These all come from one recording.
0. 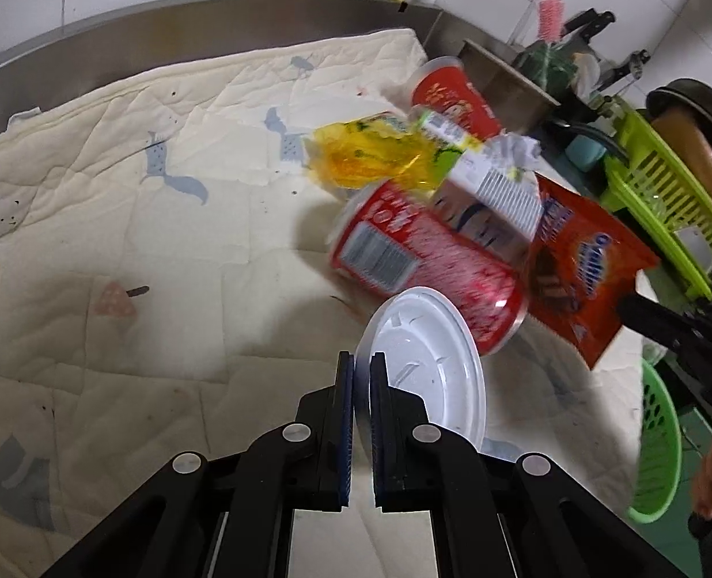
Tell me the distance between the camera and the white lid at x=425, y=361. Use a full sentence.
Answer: The range from the camera to the white lid at x=425, y=361 is 15.9 cm.
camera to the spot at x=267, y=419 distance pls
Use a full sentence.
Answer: From where the picture was taken, the spot at x=267, y=419 is about 16.2 cm away.
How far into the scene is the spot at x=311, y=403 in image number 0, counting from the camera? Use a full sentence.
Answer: Looking through the camera, the spot at x=311, y=403 in image number 0 is about 9.7 cm away.
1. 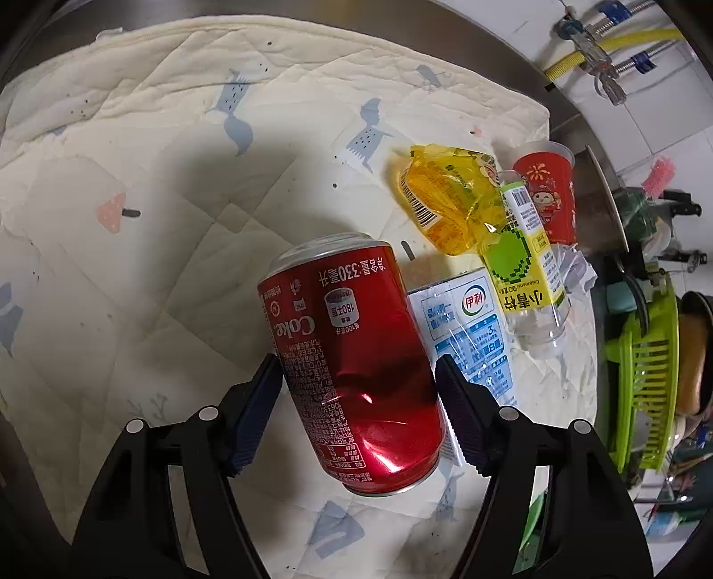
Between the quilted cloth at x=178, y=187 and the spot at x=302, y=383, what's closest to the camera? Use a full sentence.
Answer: Between the quilted cloth at x=178, y=187 and the spot at x=302, y=383, the one that comes first in depth is the spot at x=302, y=383.
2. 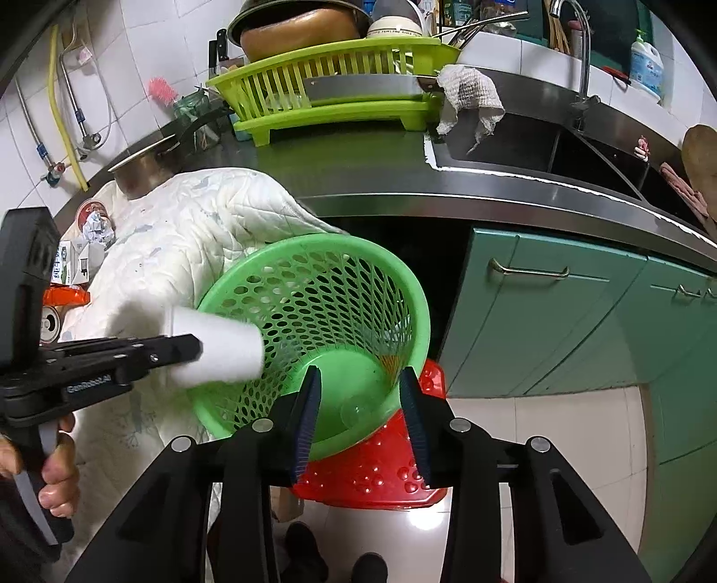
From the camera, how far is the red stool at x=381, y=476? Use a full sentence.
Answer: The z-distance from the camera to the red stool at x=381, y=476 is 38.4 cm.
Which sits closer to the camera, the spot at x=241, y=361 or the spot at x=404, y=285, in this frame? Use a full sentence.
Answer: Comparing the spot at x=241, y=361 with the spot at x=404, y=285, the nearer to the camera is the spot at x=241, y=361.
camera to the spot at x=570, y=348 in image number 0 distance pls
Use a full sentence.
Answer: Relative to the camera, the spot at x=570, y=348 in image number 0 sits at a depth of 26.6 cm.
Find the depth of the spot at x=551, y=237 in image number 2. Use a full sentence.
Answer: The spot at x=551, y=237 in image number 2 has a depth from the camera of 28.7 cm.
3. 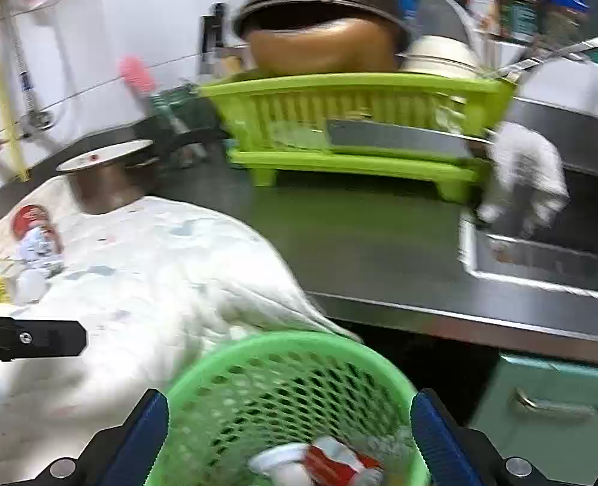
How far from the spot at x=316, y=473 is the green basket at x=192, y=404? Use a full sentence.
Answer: The Euclidean distance from the green basket at x=192, y=404 to the spot at x=316, y=473 measures 17.7 cm.
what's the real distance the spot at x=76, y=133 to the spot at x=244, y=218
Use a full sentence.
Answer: The spot at x=244, y=218 lies at a distance from the spot at x=76, y=133 of about 55.5 cm.
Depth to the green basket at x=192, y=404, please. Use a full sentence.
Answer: Along the camera's viewing axis, the green basket at x=192, y=404 is 35.8 cm out.
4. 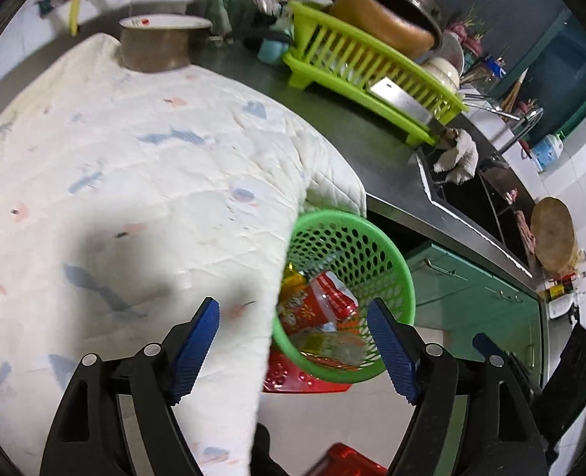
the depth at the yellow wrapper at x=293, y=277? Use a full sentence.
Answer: The range from the camera to the yellow wrapper at x=293, y=277 is 45.5 cm.
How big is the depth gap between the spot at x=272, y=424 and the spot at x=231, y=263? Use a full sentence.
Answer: The distance from the camera to the spot at x=272, y=424 minus the distance to the spot at x=231, y=263 comes out to 54.5 cm.
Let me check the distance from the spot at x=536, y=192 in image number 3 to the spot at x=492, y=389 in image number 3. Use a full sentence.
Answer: The real-world distance between the spot at x=536, y=192 in image number 3 and the spot at x=492, y=389 in image number 3 is approximately 23.1 cm.
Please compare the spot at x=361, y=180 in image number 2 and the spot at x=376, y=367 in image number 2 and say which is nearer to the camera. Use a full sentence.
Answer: Of the spot at x=361, y=180 in image number 2 and the spot at x=376, y=367 in image number 2, the one in front from the camera's view is the spot at x=361, y=180 in image number 2.
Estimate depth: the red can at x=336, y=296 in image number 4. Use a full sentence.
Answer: The camera sees the red can at x=336, y=296 in image number 4 at a depth of 45.9 cm.
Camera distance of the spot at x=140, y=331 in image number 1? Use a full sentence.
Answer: The z-distance from the camera to the spot at x=140, y=331 in image number 1 is 10.9 cm.
